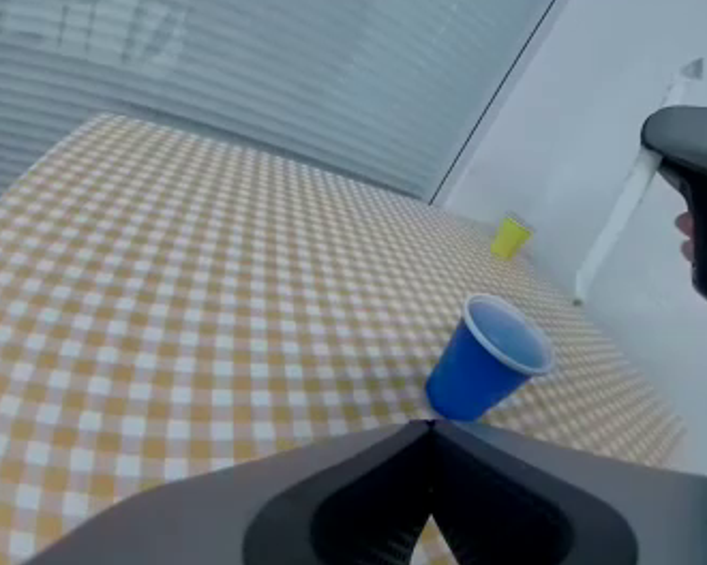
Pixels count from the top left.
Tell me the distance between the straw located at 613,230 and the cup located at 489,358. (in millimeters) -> 102 mm.
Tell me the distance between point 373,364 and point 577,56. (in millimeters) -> 725 mm.
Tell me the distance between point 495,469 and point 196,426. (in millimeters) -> 143 mm.
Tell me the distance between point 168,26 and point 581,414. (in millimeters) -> 712 mm.
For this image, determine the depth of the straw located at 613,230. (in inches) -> 5.4 in.
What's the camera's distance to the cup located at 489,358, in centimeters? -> 17.3 cm.
